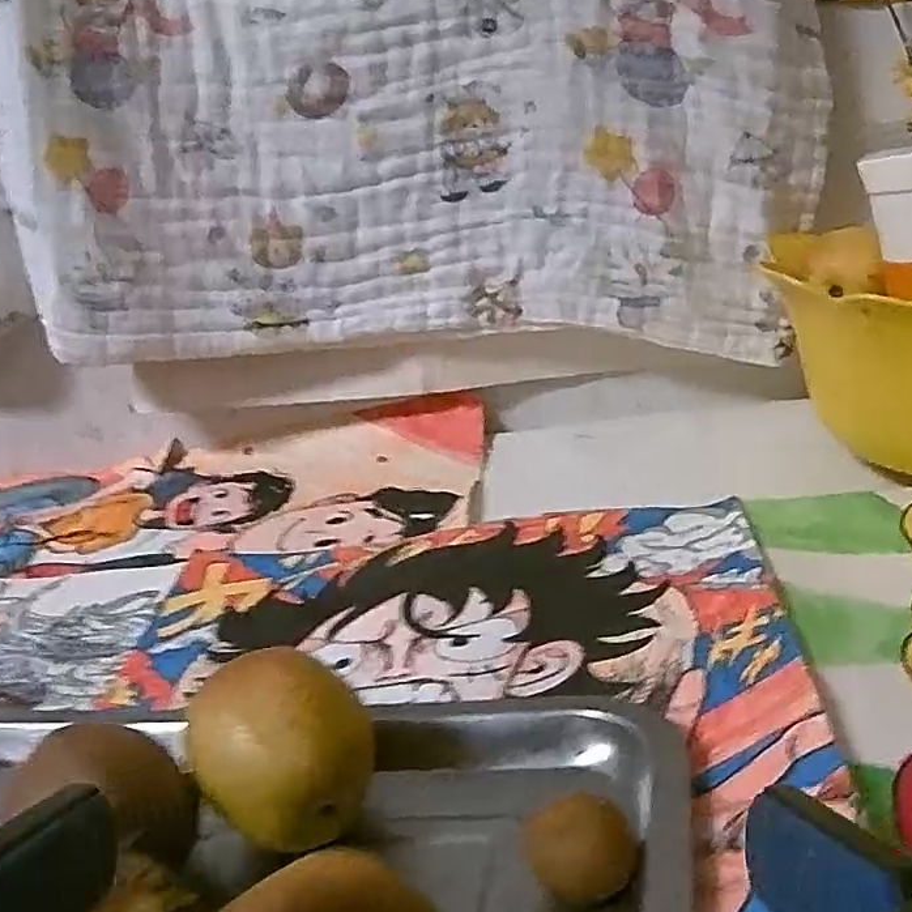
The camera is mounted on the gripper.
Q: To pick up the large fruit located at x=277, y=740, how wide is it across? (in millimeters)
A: Something like 58 mm.
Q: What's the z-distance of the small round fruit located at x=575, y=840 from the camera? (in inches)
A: Around 9.0 in.
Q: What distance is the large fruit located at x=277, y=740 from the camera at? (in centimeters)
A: That's 25.4 cm.
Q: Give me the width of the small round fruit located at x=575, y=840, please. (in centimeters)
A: My estimate is 2.6 cm.
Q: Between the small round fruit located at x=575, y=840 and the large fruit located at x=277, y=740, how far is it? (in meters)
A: Just about 0.082 m.
